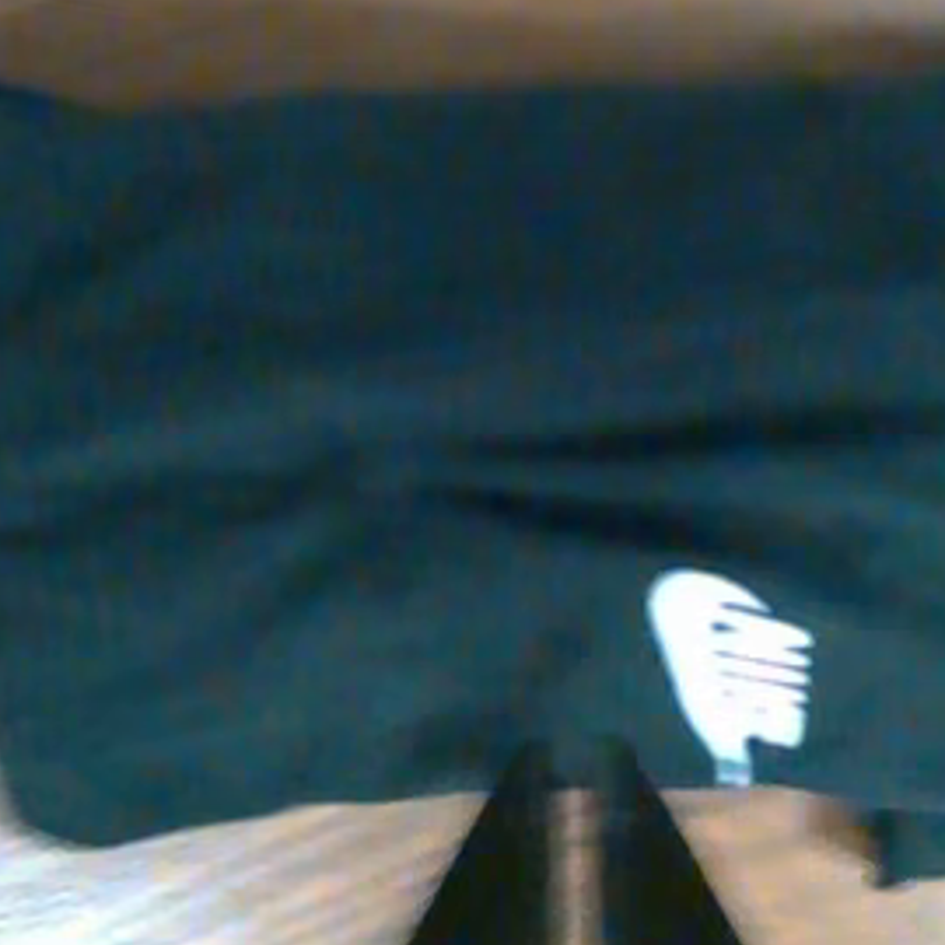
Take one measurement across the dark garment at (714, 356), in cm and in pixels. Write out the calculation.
Physical span ≈ 13.2 cm
Edges: (697, 89), (743, 777)
Apparent span = √((743 - 697)² + (777 - 89)²) = 690 px
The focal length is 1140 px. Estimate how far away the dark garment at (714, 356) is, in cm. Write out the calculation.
Depth = focal length · physical span / apparent span = 1140 · 13.2 / 690 = 21.8 cm
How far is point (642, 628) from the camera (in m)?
0.21
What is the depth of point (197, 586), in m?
0.21
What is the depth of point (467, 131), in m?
0.21
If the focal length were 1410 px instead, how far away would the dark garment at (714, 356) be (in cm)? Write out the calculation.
Depth = focal length · physical span / apparent span = 1410 · 13.2 / 690 = 27.0 cm
